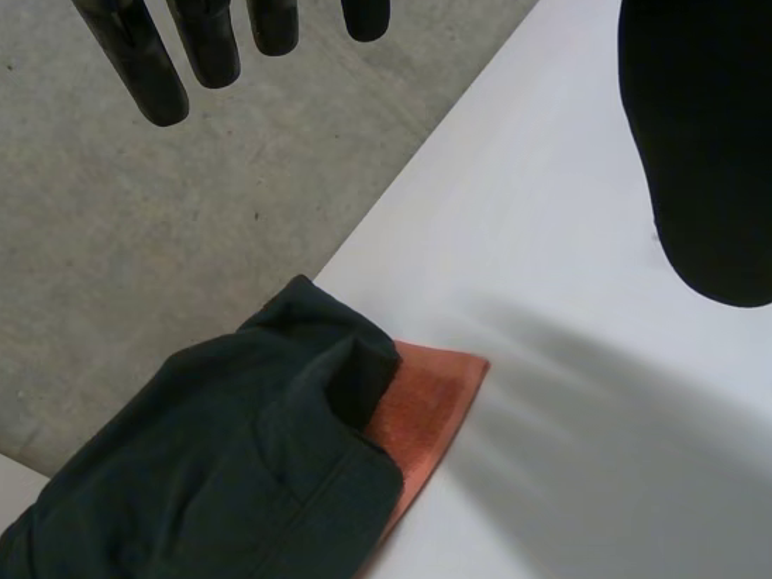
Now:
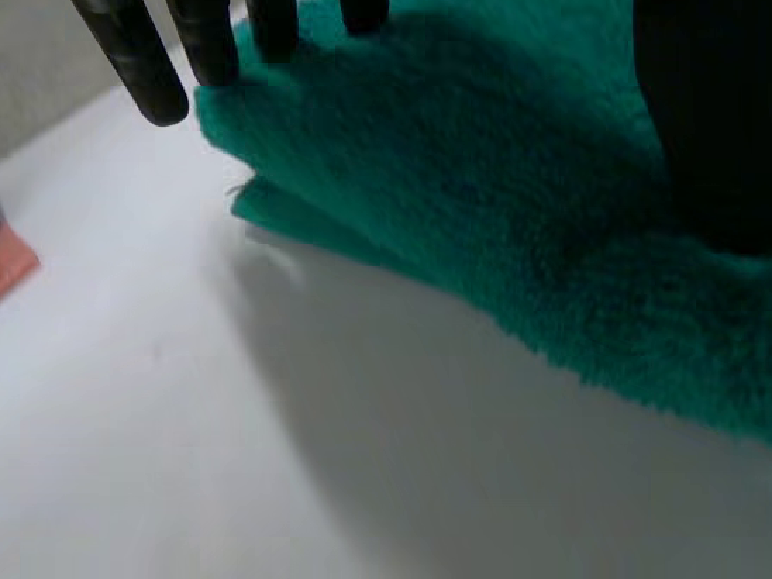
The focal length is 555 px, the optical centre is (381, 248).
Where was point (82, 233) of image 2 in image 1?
[513, 326]
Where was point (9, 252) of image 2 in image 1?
[443, 361]
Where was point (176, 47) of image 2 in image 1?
[416, 153]
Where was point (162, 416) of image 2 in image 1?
out of view
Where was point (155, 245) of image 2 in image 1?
[644, 313]
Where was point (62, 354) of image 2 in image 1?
[637, 434]
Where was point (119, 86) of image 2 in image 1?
[378, 202]
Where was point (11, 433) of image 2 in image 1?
[658, 518]
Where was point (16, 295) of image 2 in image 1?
[490, 396]
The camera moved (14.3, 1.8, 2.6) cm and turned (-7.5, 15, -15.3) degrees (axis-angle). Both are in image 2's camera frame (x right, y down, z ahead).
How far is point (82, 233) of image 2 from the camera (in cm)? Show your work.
Match in image 1: (513, 326)
Lens distortion: small
Without the rotation = (513, 326) rotated by (7.5, -15, 15.3) degrees = (351, 264)
Shift in x = 351 - 82 = 269 px
Pixels from centre = 351 - 381 = -30 px
Depth = (focal length × move right - pixels from centre × move ahead) / shift = (555 × 14.3 - (-30) × 2.6) / 269 = (7936.5 - (-78)) / 269 = 8014.5 / 269 = 29.8 cm
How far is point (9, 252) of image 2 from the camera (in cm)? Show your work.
Match in image 1: (443, 361)
Lens distortion: small
Without the rotation = (443, 361) rotated by (7.5, -15, 15.3) degrees = (276, 281)
Shift in x = 276 - 9 = 267 px
Pixels from centre = 276 - 381 = -105 px
Depth = (focal length × move right - pixels from centre × move ahead) / shift = (555 × 14.3 - (-105) × 2.6) / 267 = (7936.5 - (-273)) / 267 = 8209.5 / 267 = 30.7 cm
